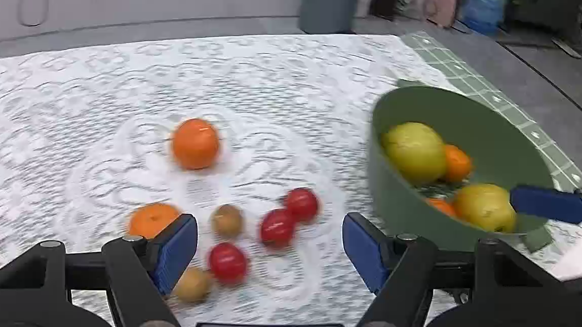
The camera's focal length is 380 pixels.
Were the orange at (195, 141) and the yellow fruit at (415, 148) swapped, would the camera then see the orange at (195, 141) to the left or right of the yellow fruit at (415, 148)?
right

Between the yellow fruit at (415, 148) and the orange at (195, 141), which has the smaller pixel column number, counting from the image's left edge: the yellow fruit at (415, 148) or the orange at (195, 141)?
the orange

